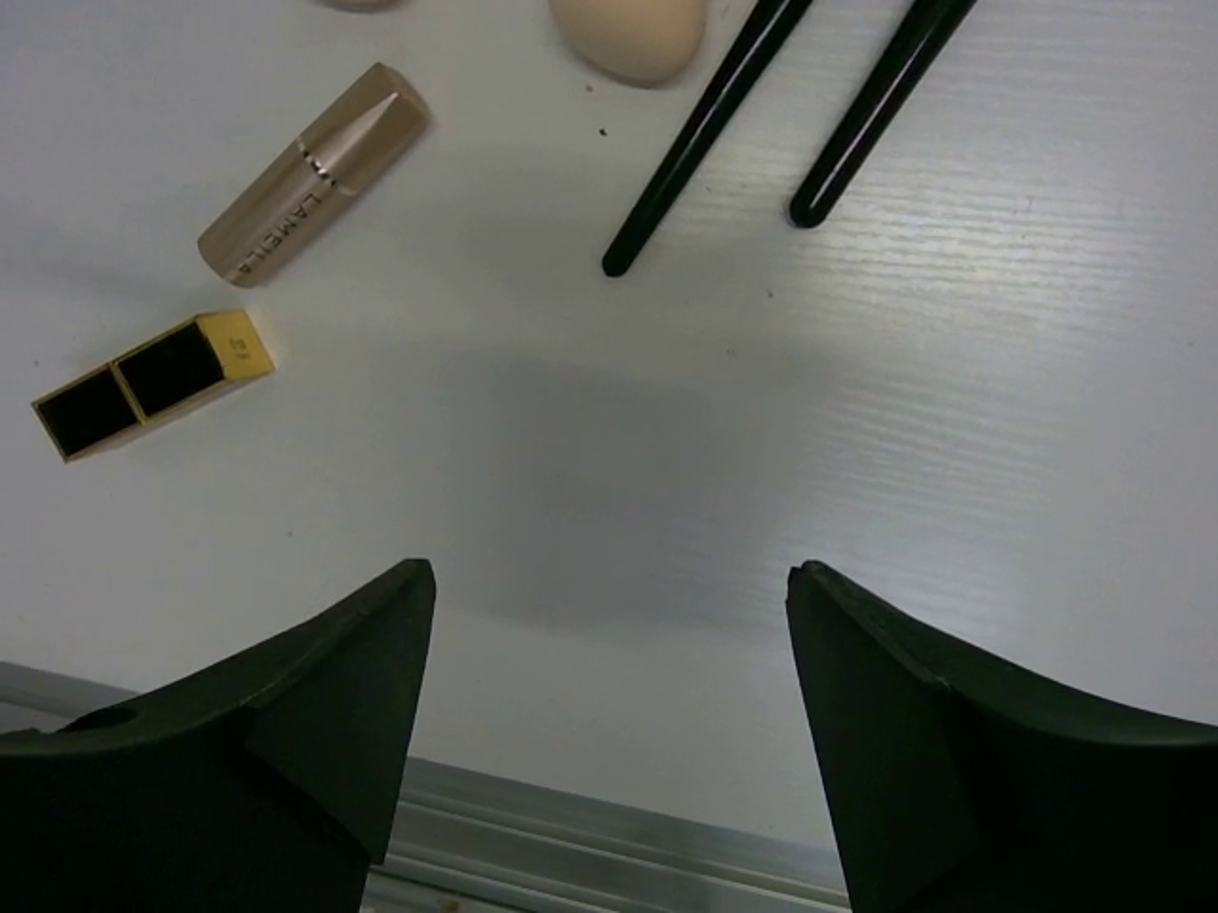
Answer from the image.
Need the rose-gold tube's length. Use a full sentence. The length of the rose-gold tube is about 0.08 metres.
I'd like the distance from the camera to the rose-gold tube. Use a full sentence. The estimated depth of the rose-gold tube from the camera is 0.21 metres.
